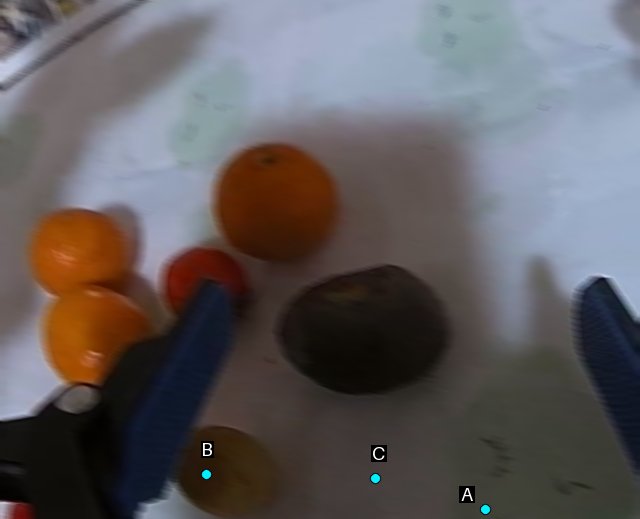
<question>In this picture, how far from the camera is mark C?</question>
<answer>Approximately 13.6 centimeters.</answer>
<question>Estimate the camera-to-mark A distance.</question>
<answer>Approximately 12.1 centimeters.</answer>
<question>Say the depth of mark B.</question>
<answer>Approximately 13.1 centimeters.</answer>
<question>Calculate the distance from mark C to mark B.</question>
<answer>Approximately 4.3 centimeters.</answer>
